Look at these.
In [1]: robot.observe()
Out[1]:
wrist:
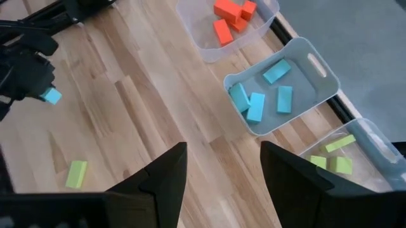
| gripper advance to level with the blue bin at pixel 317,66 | 333mm. |
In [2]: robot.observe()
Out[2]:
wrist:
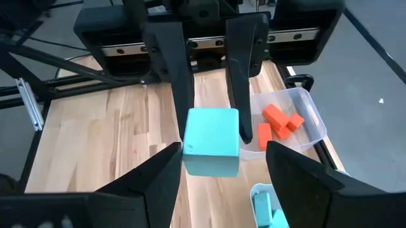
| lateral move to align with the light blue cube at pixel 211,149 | 8mm to the left. |
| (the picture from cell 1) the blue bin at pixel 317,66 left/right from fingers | 216mm to the right. |
